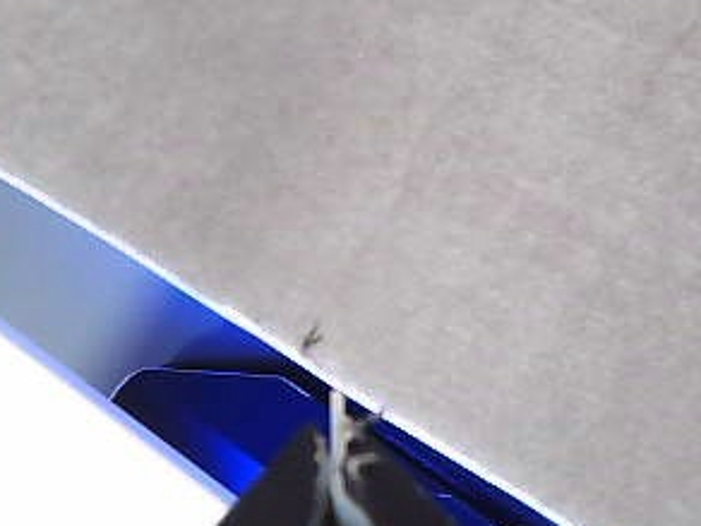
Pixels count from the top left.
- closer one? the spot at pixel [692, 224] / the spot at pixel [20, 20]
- The spot at pixel [692, 224]
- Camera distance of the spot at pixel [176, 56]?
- 37.4 centimetres
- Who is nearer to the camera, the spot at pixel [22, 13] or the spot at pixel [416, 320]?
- The spot at pixel [416, 320]
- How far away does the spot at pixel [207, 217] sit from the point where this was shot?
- 35.9 centimetres
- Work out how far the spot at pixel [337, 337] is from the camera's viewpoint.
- 33.9 centimetres
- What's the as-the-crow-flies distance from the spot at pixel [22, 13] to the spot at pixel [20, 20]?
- 0.3 centimetres
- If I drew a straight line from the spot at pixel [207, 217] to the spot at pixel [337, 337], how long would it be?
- 6.1 centimetres
